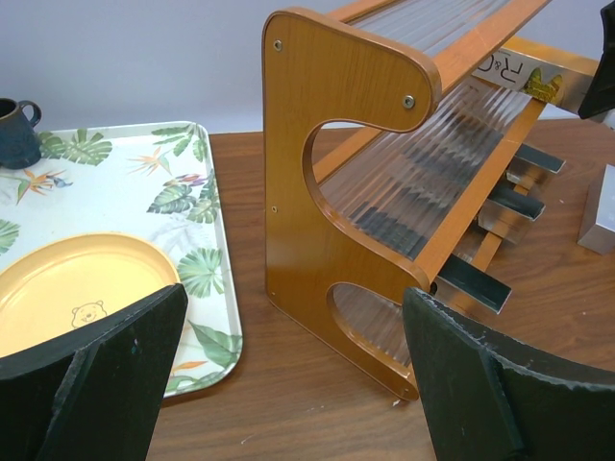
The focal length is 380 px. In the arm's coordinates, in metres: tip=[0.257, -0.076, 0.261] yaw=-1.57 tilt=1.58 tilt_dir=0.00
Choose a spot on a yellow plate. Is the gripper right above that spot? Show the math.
Yellow plate: pixel (78, 279)
Going straight down, the gripper lands at: (284, 449)
Offset right in the image ≈ -0.237 m
Offset up in the image ≈ 0.162 m
Image right, in the arm's axes = (cos(yaw), sin(yaw)) = (cos(-1.57), sin(-1.57)) = (0.001, -1.000)
Image up, in the arm's axes = (-sin(yaw), cos(yaw)) = (1.000, 0.001)
Move = offset right × image right + offset up × image up = -0.237 × (0.001, -1.000) + 0.162 × (1.000, 0.001) = (0.162, 0.237) m
Target = tip + move = (0.257, -0.076) + (0.162, 0.237) = (0.419, 0.161) m
Length of the move = √(0.162² + 0.237²) = 0.287 m
Lined up (within 0.02 m)? 0.287 ≥ 0.02, so no
